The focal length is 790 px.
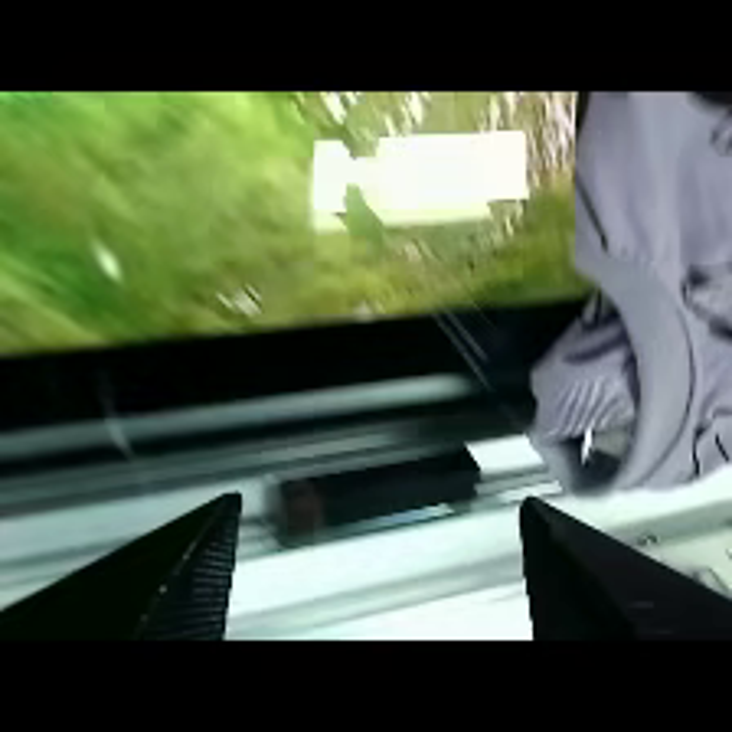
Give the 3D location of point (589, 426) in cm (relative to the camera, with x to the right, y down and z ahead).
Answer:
(10.8, 2.0, 34.4)

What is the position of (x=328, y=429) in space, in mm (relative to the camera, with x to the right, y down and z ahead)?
(-7, 24, 380)

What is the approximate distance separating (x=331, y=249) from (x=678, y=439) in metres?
0.177

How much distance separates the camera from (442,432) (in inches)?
15.78

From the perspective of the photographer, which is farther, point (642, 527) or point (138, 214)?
point (642, 527)

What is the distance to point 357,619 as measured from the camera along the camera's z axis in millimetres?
426

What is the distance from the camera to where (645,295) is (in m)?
0.318

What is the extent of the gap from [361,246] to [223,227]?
0.192 feet

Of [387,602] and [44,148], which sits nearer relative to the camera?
[44,148]

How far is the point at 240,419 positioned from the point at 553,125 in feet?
0.608

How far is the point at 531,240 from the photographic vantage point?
0.347m

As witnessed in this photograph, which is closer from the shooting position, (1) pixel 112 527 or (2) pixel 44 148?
(2) pixel 44 148

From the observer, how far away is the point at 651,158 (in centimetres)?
29.5

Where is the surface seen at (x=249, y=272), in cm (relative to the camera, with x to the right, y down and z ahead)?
(-3.7, -4.3, 31.3)

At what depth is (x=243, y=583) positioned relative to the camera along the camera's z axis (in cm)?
38.9

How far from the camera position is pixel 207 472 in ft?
1.210

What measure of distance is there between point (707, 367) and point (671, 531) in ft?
0.572

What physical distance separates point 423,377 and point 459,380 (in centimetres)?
2.0

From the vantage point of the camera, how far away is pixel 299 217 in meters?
0.306

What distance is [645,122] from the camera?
0.290m

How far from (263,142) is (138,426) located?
13.9 centimetres
